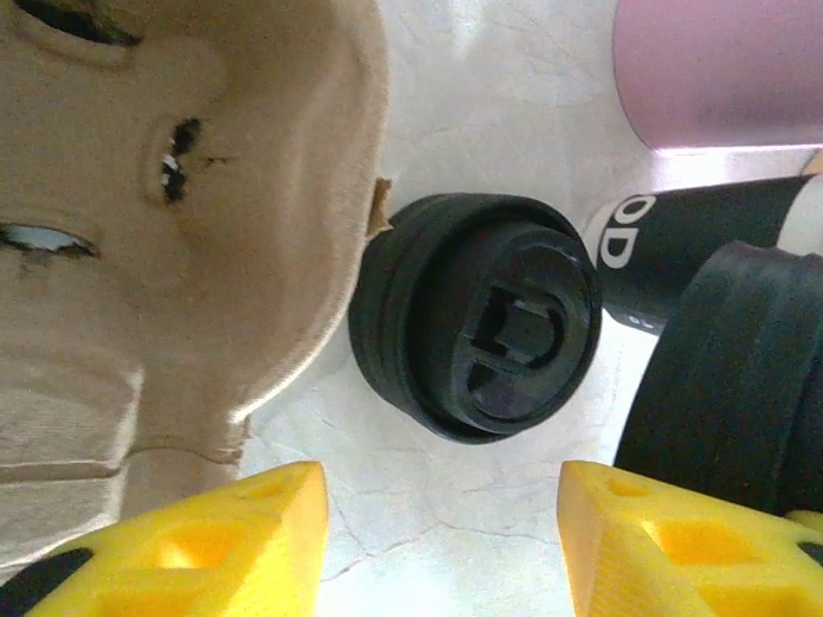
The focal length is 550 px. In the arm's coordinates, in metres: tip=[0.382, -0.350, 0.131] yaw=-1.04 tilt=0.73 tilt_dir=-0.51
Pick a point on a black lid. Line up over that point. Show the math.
Black lid: pixel (477, 311)
Spot straight below the gripper: (237, 367)
Gap right in the picture ~ 0.056 m
Gap up in the picture ~ 0.020 m
Picture right, in the arm's axes = (cos(yaw), sin(yaw)) = (cos(-1.04), sin(-1.04)) = (0.506, -0.862)
Picture up, in the arm's axes = (-sin(yaw), cos(yaw)) = (0.862, 0.506)
Move = gap right * picture right + gap up * picture up = 0.056 * (0.506, -0.862) + 0.020 * (0.862, 0.506) = (0.046, -0.038) m
Goal = tip + move = (0.382, -0.350) + (0.046, -0.038) = (0.428, -0.388) m
Length of the move = sqrt(0.046**2 + (-0.038)**2) = 0.060 m
Lined up already (within 0.02 m)? 0.060 >= 0.02, so no
